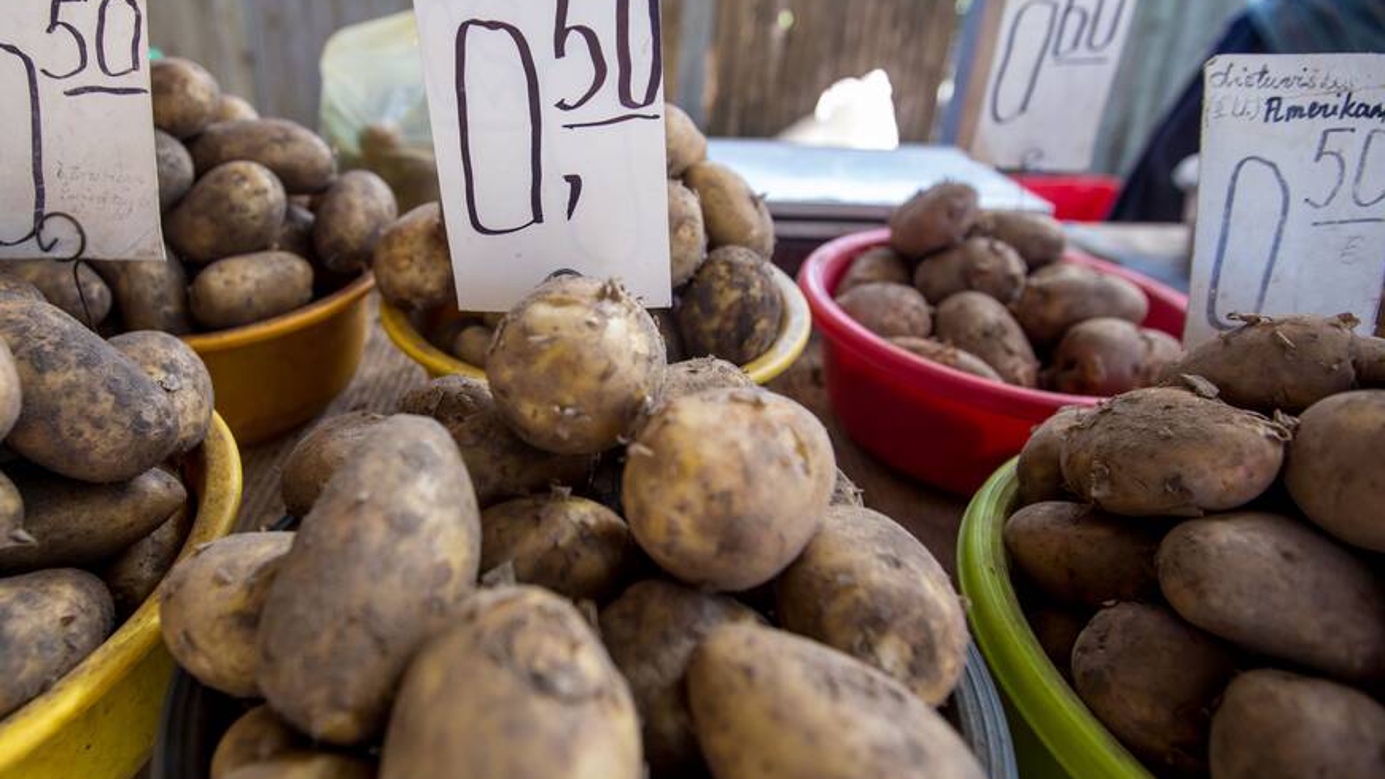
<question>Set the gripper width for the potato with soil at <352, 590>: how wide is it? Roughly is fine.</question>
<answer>56mm</answer>
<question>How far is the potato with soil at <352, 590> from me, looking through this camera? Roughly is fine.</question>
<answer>330mm</answer>
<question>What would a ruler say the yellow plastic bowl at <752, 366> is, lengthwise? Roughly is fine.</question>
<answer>252mm</answer>
